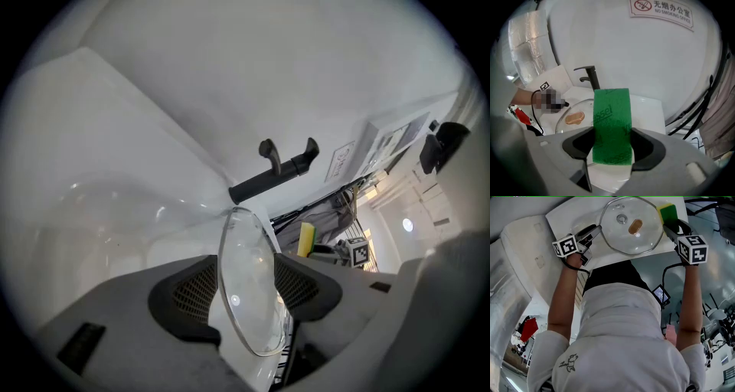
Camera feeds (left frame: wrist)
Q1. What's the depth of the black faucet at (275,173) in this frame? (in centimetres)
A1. approx. 21.3 centimetres

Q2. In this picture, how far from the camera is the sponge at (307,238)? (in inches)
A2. approx. 11.2 inches

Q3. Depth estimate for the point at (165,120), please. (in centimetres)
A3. approx. 11.8 centimetres

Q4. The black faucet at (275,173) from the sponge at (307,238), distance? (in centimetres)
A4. approx. 20.8 centimetres

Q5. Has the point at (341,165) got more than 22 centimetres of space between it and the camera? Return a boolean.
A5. true

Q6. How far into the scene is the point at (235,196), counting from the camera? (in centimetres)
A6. approx. 24.0 centimetres

